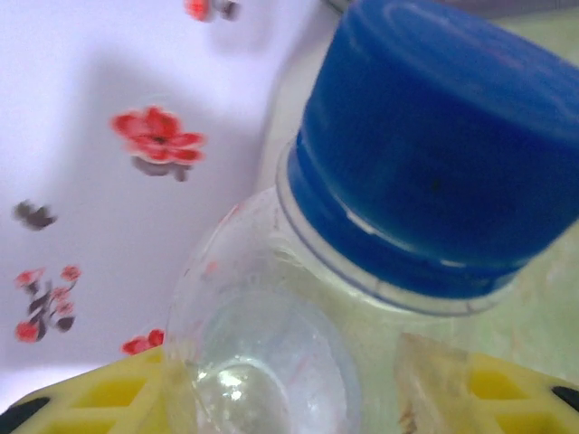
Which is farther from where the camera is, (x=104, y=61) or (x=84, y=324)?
(x=84, y=324)

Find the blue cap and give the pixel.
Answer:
(434, 154)

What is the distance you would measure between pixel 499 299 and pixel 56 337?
0.546 m

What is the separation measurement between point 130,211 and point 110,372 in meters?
0.448

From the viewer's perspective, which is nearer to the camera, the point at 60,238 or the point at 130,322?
the point at 60,238

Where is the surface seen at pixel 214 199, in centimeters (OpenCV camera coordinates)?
(-11.5, -2.7, 52.5)

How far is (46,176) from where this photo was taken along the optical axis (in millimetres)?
421

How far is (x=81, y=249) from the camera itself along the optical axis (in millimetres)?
464

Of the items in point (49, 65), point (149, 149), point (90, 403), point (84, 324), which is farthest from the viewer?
point (84, 324)

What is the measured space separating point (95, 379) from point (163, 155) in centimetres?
44.2

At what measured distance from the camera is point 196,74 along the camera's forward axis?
460 mm

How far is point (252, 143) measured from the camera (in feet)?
1.718

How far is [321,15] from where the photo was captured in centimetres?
50.8

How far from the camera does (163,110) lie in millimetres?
456

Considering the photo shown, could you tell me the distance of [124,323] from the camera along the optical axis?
0.523 metres

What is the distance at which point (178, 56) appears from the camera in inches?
17.45

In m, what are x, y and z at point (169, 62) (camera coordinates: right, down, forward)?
(-0.154, -0.195, 0.441)

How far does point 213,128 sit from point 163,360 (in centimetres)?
45.0
